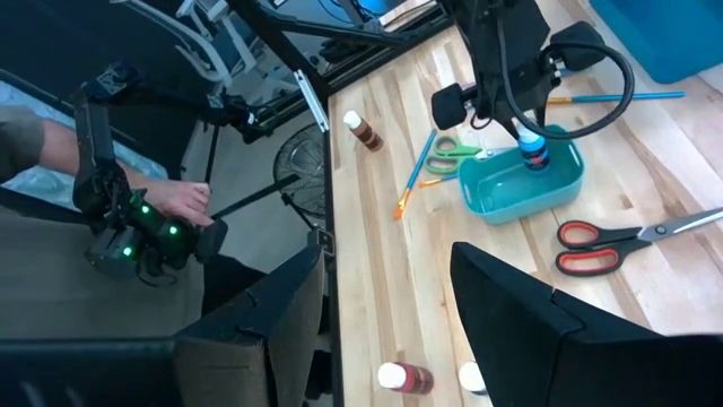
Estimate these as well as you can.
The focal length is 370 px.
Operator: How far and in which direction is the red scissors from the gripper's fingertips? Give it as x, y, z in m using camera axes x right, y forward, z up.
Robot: (0.278, 0.338, -0.054)
